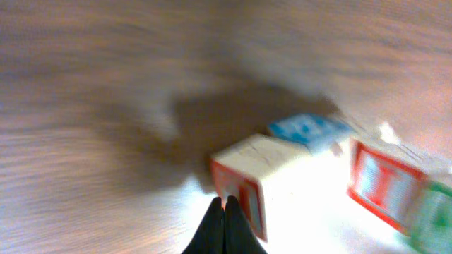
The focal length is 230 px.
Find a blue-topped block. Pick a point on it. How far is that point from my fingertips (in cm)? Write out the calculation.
Where the fingertips would meet: at (224, 208), depth ≈ 9.5 cm
Blue-topped block: at (314, 130), depth ≈ 11.4 cm
Forward = object depth - fingertip depth = 11.4 - 9.5 = 1.9 cm
Right of the fingertips ≈ 4.5 cm
Down from the fingertips ≈ -3.2 cm
Straight-line distance = sqrt(forward^2 + right^2 + down^2) = sqrt(1.9^2 + 4.5^2 + (-3.2)^2) = 5.8 cm
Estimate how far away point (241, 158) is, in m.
0.099
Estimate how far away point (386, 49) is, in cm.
15.5
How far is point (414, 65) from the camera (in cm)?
18.1
